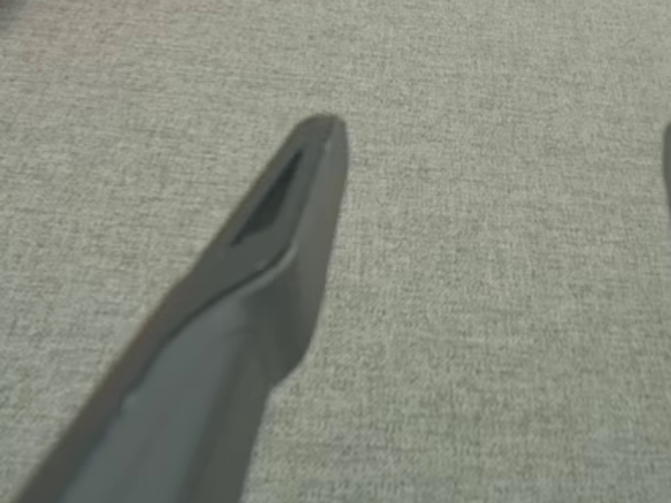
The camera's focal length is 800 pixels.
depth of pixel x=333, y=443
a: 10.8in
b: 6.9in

b

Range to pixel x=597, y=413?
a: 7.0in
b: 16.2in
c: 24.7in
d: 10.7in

a

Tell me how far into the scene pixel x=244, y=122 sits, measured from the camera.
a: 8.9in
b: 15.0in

a

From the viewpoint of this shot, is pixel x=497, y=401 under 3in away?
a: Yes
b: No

b

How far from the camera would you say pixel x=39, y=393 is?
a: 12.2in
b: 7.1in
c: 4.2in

b

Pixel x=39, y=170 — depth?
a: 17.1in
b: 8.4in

b

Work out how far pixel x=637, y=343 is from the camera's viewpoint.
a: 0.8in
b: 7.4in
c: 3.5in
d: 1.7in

b

